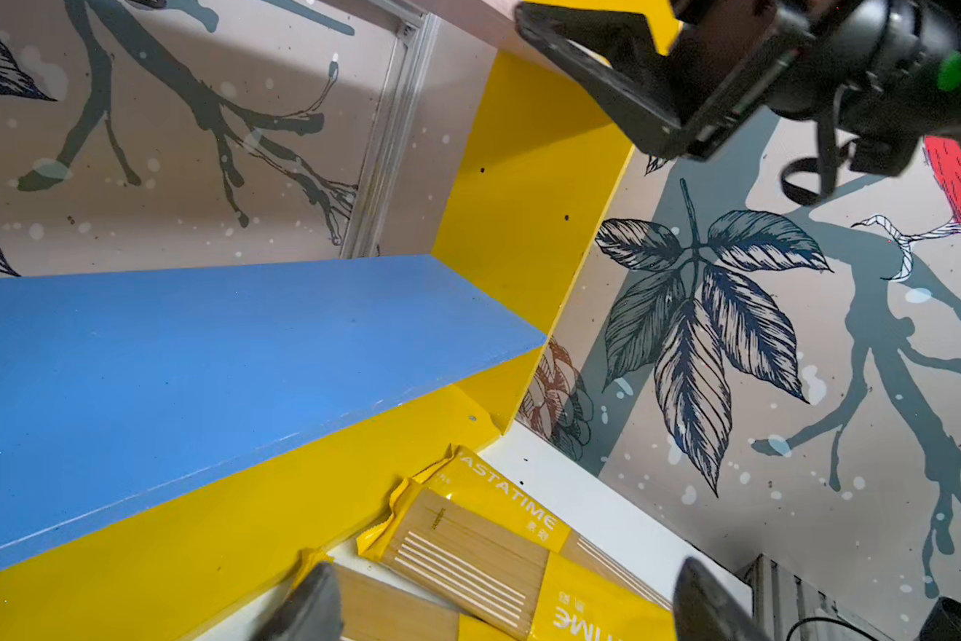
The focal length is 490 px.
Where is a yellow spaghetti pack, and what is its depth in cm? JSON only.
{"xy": [533, 593], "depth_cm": 41.3}
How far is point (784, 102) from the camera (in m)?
0.208
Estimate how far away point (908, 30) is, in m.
0.195
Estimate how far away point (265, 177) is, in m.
0.655
